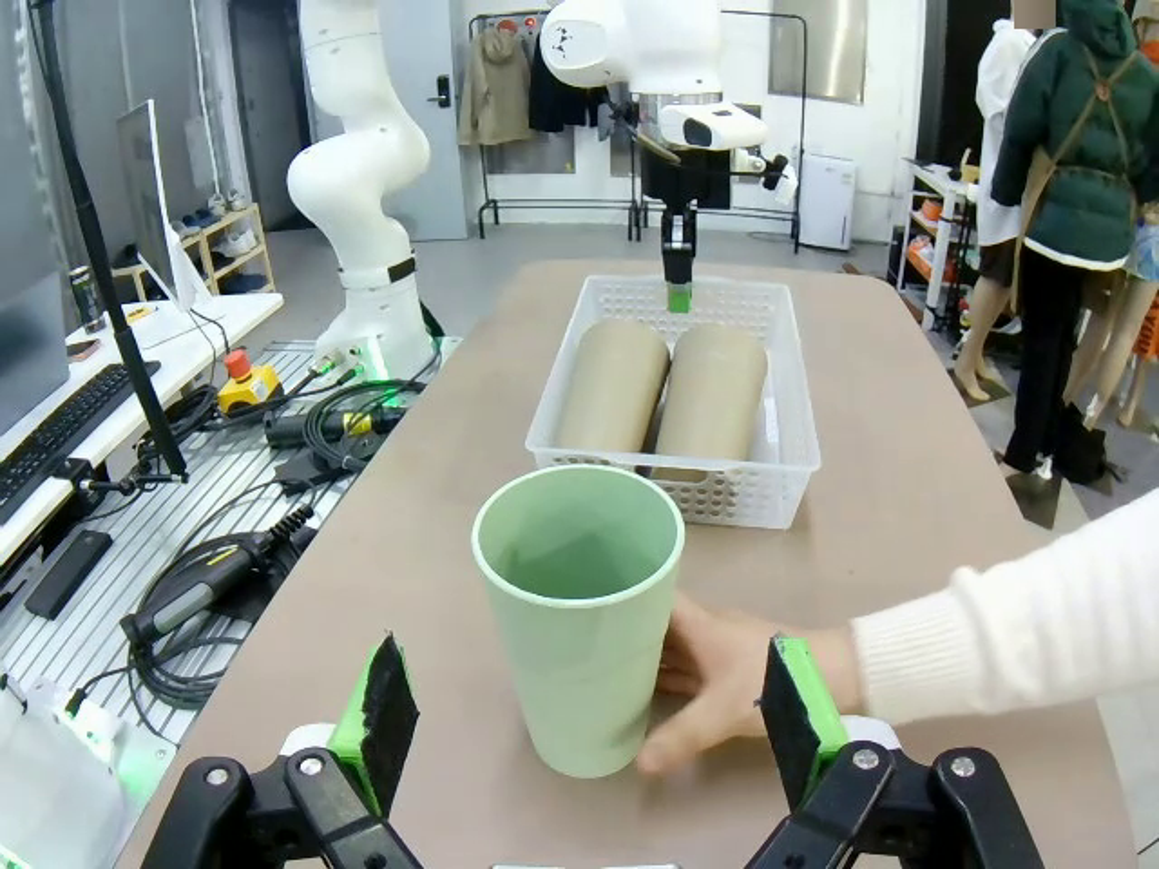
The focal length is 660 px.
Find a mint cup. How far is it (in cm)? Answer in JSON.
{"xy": [576, 544], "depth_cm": 31.4}
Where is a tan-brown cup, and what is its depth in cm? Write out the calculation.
Pixel: (622, 357)
Endpoints: (570, 377), (658, 399)
Span in pixels = sqrt((658 - 570)**2 + (399 - 377)**2) = 91 px
Real span ~ 7.4 cm
Depth = focal length * real span / span in pixels = 660 * 7.4 / 91 = 53.7 cm
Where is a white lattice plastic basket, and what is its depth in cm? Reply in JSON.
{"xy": [754, 493], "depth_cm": 46.5}
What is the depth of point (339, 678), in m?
0.392
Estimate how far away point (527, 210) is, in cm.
392.7
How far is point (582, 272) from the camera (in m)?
0.975
